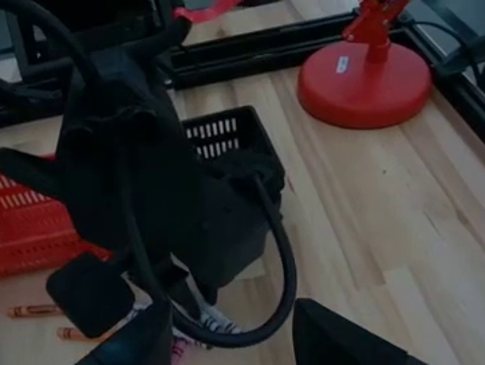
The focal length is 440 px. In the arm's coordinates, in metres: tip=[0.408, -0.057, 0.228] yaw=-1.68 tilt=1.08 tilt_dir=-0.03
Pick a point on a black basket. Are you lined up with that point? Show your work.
Black basket: pixel (228, 134)
Spot straight below the gripper: below the picture
Offset right in the picture ≈ -0.002 m
Offset up in the picture ≈ 0.342 m
Picture right, in the arm's axes = (cos(yaw), sin(yaw)) = (cos(-1.68), sin(-1.68)) = (-0.109, -0.994)
Picture up, in the arm's axes = (-sin(yaw), cos(yaw)) = (0.994, -0.109)
Move = offset right × picture right + offset up × picture up = -0.002 × (-0.109, -0.994) + 0.342 × (0.994, -0.109) = (0.340, -0.035) m
Goal = tip + move = (0.408, -0.057) + (0.340, -0.035) = (0.748, -0.092) m
Length of the move = √(0.340² + (-0.035)²) = 0.342 m
Lined up (within 0.02 m)? 0.342 ≥ 0.02, so no
